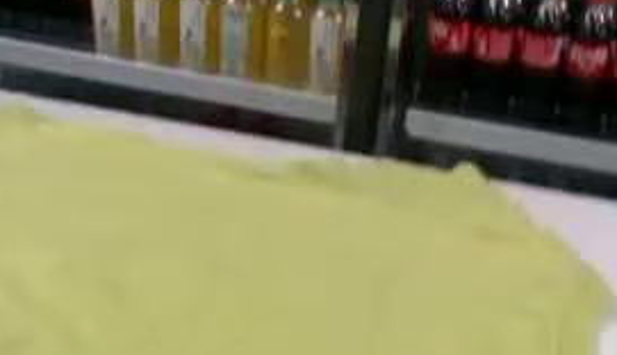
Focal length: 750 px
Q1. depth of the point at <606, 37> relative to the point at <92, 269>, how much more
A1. 59.8 centimetres.

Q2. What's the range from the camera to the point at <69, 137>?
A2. 58.1 centimetres.

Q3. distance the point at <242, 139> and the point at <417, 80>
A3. 54.3 centimetres.

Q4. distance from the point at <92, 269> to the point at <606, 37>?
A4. 83.9 centimetres.

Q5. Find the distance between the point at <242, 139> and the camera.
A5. 65.2 centimetres.

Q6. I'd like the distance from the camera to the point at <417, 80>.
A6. 113.5 centimetres.

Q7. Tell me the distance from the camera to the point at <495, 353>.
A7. 36.4 centimetres.

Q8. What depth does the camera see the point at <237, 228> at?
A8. 47.5 centimetres.

